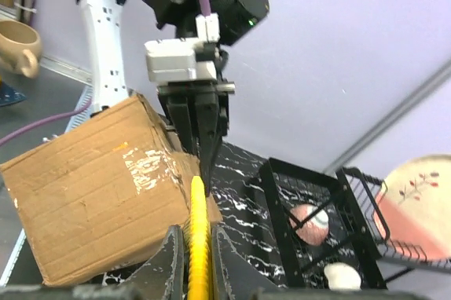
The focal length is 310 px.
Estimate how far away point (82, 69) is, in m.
0.821
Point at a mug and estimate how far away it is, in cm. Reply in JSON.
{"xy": [18, 45], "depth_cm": 63.7}
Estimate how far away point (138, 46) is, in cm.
78.9
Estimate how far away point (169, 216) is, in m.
0.298
